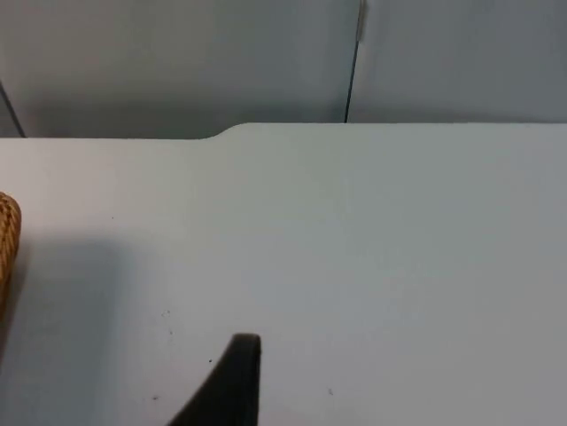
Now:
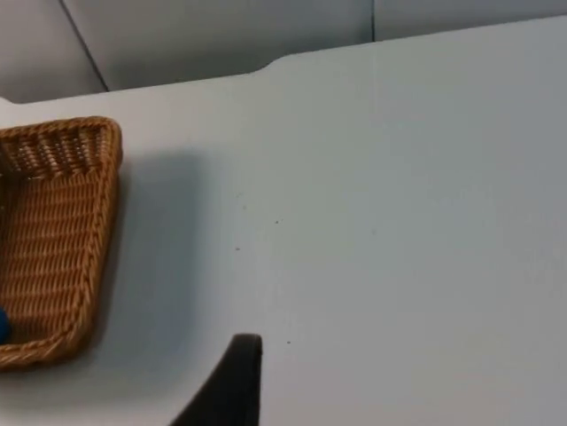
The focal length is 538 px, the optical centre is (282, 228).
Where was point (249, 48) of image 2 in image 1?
[203, 107]
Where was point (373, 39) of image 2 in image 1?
[345, 120]
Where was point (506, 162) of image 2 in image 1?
[489, 312]
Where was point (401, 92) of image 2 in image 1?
[374, 196]
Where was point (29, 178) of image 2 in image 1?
out of view
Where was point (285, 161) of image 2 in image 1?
[232, 271]
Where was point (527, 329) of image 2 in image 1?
out of view
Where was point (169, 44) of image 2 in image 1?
[107, 89]
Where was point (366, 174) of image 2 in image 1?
[327, 303]
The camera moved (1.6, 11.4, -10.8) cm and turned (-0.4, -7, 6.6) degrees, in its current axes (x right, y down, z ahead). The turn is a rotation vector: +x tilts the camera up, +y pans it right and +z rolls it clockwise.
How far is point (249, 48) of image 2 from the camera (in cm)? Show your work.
In image 1: (203, 107)
Lens distortion: small
Without the rotation = (203, 107) rotated by (0.4, 7, -6.6) degrees = (256, 111)
Disparity in y = 111 - 48 = 63 px
Pixels from centre = 111 - 228 = -117 px
Depth = (focal length * move down - pixels from centre * move ahead) / disparity = (538 * 11.4 - (-117) * (-10.8)) / 63 = (6133.2 - 1263.6) / 63 = 4869.6 / 63 = 77.3 cm
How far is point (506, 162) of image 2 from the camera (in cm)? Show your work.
In image 1: (489, 312)
Lens distortion: small
Without the rotation = (489, 312) rotated by (0.4, 7, -6.6) degrees = (577, 283)
Disparity in y = 283 - 162 = 121 px
Pixels from centre = 283 - 228 = 55 px
Depth = (focal length * move down - pixels from centre * move ahead) / disparity = (538 * 11.4 - 55 * (-10.8)) / 121 = (6133.2 - (-594)) / 121 = 6727.2 / 121 = 55.6 cm
